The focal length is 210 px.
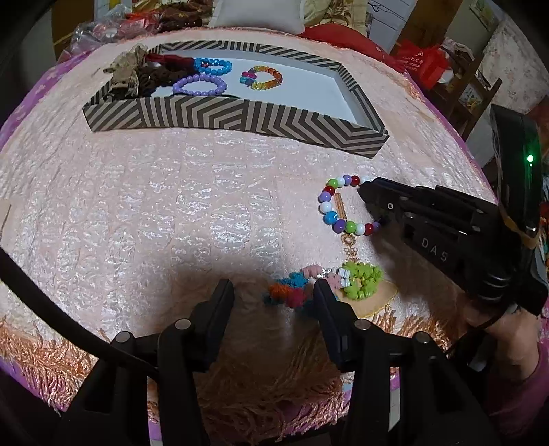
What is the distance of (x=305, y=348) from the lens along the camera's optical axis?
0.116 metres

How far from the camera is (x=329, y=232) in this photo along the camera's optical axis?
0.158 meters

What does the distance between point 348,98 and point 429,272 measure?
0.260 m

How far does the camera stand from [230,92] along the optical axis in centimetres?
21.5

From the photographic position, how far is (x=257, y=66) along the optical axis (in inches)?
9.80

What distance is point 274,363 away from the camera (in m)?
0.109

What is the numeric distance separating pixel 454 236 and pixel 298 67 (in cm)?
36.0

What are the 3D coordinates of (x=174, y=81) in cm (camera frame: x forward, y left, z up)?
(20.0, 13.0, 19.3)

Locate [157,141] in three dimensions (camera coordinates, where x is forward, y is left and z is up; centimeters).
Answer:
(16.3, 11.0, 8.3)

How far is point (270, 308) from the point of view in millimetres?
124

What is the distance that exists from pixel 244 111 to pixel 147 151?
0.095 metres

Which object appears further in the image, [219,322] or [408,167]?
[408,167]

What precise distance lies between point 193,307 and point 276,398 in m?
0.077

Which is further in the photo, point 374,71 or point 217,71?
point 374,71

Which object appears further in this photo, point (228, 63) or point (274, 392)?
point (228, 63)

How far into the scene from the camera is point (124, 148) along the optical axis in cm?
15.3

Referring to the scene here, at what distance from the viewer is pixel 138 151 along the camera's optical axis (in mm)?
154
